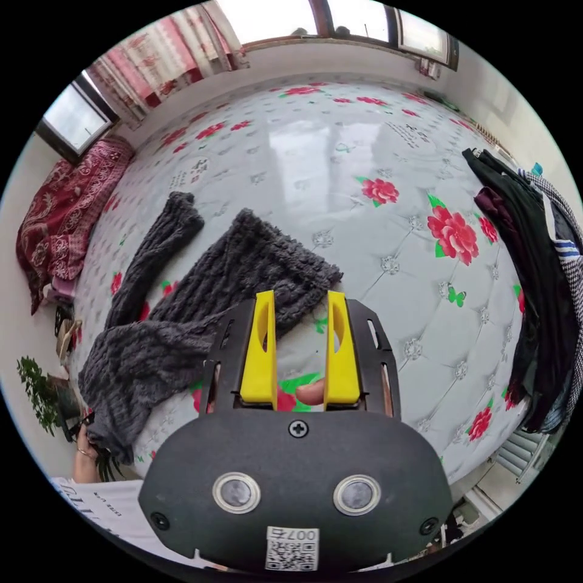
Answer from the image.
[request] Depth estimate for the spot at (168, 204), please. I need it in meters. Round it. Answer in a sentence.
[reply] Looking through the camera, the spot at (168, 204) is about 0.30 m away.
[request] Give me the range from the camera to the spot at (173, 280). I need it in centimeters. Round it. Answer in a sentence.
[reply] Measured from the camera, the spot at (173, 280) is 30 cm away.
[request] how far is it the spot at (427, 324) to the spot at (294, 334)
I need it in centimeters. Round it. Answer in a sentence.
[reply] The spot at (427, 324) and the spot at (294, 334) sit about 20 cm from each other.
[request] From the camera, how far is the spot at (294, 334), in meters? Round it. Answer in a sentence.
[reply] The estimated depth of the spot at (294, 334) from the camera is 0.24 m.
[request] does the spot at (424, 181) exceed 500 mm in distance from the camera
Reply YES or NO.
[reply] NO
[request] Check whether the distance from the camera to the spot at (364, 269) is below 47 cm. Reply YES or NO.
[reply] YES
